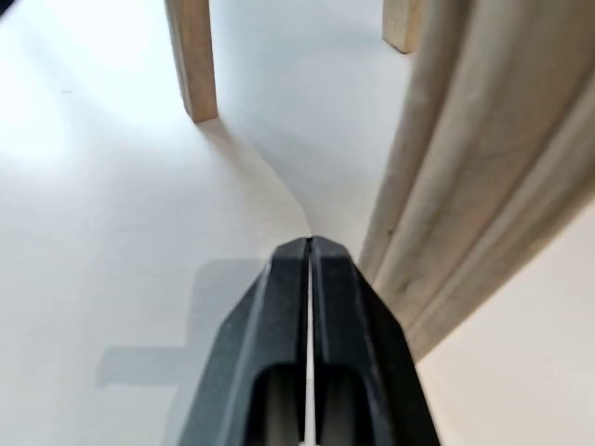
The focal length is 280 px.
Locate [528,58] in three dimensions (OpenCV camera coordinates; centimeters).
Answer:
(4.0, -3.2, 4.9)

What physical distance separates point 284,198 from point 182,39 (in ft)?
0.376

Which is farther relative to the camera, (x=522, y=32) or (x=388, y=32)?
(x=388, y=32)

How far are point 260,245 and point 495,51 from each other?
12.9 centimetres

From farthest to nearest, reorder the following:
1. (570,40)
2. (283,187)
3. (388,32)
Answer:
(388,32)
(283,187)
(570,40)

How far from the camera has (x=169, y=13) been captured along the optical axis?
0.167 metres

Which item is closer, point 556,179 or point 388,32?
point 556,179

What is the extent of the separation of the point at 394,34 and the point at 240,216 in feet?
0.744

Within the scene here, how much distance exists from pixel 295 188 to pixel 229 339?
0.424 feet

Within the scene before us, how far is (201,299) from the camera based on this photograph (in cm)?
14.4

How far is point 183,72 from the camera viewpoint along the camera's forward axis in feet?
0.612

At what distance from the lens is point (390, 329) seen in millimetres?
64

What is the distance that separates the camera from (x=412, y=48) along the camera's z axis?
25.3 cm

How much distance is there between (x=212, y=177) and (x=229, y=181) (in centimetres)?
1.2

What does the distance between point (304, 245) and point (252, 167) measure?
0.118 meters

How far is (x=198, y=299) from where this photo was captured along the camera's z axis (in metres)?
0.144

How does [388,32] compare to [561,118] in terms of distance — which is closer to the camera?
[561,118]

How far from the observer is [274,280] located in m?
0.072

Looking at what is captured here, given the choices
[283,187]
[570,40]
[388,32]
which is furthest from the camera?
[388,32]

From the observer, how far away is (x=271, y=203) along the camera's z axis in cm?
17.4

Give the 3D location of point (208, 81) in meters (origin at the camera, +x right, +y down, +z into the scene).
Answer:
(-0.063, -0.107, 0.194)

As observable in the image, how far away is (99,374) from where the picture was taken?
0.413 ft

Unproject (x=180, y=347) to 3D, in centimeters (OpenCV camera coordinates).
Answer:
(-5.7, 5.2, 13.3)
